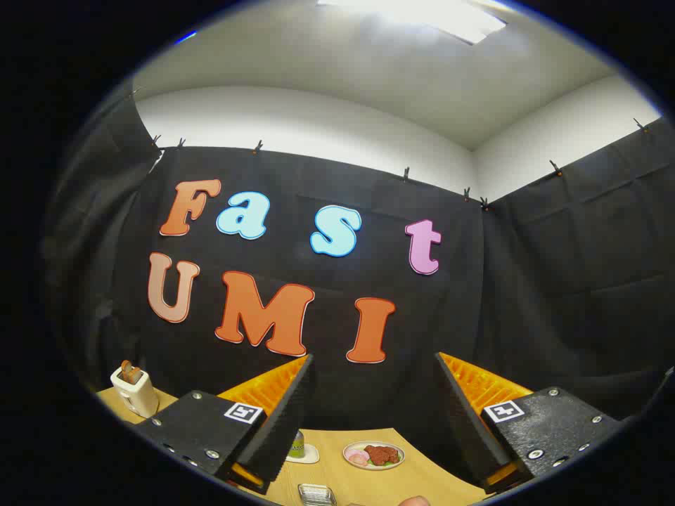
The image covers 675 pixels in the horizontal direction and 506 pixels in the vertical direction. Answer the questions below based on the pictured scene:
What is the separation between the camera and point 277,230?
875 mm

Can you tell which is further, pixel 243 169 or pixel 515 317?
pixel 243 169

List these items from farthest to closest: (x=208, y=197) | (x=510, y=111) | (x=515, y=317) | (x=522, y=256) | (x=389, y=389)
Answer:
(x=510, y=111) → (x=208, y=197) → (x=389, y=389) → (x=522, y=256) → (x=515, y=317)

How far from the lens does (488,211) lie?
0.939 meters

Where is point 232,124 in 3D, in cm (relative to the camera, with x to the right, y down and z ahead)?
(-93.5, -122.0, 148.3)

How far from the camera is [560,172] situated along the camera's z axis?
0.510 meters

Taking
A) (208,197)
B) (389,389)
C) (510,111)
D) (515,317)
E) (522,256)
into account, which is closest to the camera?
(515,317)

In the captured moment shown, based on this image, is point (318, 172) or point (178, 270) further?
point (318, 172)

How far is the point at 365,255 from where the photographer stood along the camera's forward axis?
2.904 ft

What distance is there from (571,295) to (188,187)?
1589 millimetres

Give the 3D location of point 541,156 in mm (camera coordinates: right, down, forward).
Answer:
(1536, -925, 1107)

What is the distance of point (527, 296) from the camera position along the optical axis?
605mm

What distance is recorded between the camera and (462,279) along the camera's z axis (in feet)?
2.871

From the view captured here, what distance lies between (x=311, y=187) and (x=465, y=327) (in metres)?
0.954

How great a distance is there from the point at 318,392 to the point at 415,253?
759 mm

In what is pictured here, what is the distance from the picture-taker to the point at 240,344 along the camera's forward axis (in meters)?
0.750

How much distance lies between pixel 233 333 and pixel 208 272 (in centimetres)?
27.7

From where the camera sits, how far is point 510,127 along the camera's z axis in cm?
143.0

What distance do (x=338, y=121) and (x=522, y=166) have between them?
1.629 m

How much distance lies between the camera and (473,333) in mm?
804

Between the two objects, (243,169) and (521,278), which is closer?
(521,278)

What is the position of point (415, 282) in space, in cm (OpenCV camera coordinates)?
(31.2, 13.8, 87.9)

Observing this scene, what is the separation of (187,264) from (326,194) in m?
0.671
